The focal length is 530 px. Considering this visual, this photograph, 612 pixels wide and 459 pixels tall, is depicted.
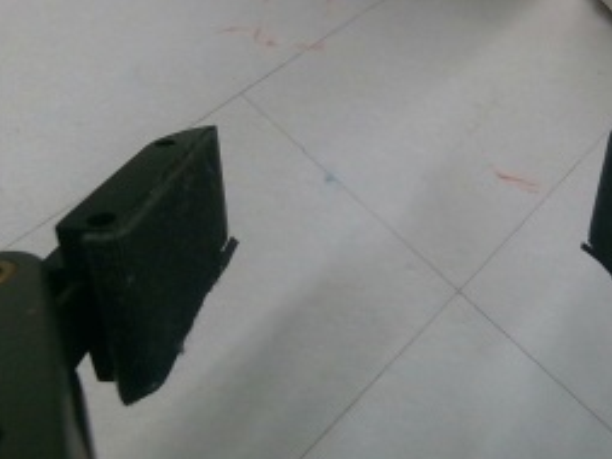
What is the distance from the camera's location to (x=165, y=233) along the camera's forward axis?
0.089 m

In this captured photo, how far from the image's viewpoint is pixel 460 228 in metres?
0.149

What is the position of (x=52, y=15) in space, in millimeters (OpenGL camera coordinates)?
(-86, 73, -189)

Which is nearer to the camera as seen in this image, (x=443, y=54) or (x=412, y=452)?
(x=412, y=452)

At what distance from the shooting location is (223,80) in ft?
0.572

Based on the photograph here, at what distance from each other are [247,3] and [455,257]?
11.8 cm

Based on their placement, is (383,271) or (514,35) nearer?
(383,271)

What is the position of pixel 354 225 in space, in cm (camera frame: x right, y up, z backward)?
(1.4, 0.1, -15.0)

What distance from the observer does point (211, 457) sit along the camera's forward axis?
0.412 ft

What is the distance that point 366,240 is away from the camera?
14.8 centimetres

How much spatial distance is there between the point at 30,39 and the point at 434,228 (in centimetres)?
14.6

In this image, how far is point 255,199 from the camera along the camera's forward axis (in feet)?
0.509

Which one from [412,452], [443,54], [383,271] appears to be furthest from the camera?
[443,54]

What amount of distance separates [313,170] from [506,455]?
93 millimetres

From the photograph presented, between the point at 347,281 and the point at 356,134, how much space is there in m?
0.049

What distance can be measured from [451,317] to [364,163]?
5.3 cm

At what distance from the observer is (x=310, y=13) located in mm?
187

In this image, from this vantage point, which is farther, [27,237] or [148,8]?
[148,8]

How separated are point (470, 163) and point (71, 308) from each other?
120 mm

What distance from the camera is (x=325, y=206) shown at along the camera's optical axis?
0.154m

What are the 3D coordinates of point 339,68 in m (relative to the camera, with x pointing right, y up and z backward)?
(0.012, 0.055, -0.176)

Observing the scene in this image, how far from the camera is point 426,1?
0.620 feet

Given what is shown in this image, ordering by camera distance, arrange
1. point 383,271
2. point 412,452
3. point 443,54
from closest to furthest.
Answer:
point 412,452, point 383,271, point 443,54
